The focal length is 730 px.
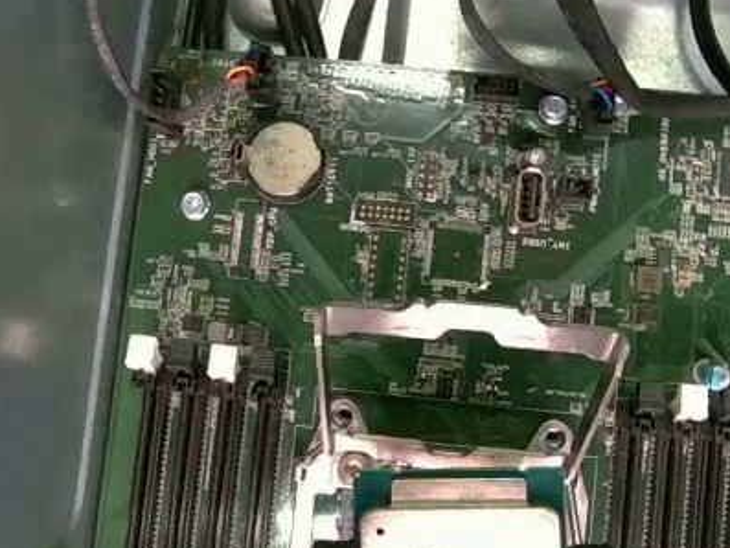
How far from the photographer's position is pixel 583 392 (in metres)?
0.190

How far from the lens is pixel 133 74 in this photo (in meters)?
0.196

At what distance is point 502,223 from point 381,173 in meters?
0.035

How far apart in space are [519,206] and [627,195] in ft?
0.105

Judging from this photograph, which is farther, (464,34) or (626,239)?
(464,34)

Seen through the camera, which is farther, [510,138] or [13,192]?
[510,138]

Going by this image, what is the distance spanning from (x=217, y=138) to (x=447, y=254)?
0.232 feet

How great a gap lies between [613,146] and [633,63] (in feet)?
0.107

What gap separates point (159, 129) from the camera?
200mm

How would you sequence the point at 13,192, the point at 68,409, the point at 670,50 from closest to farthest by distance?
the point at 13,192 → the point at 68,409 → the point at 670,50

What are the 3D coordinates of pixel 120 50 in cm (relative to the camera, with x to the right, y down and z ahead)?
(-6.3, -5.7, 18.9)

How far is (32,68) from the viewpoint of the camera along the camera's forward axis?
15.1cm

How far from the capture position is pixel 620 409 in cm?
18.8

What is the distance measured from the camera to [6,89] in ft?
0.469

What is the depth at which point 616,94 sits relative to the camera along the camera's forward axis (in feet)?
0.572

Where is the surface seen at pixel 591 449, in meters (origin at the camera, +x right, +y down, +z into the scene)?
(0.059, 0.046, 0.188)

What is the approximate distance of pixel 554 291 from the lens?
192 mm

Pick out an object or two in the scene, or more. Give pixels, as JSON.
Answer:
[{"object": "cpu cover", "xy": [471, 322]}]
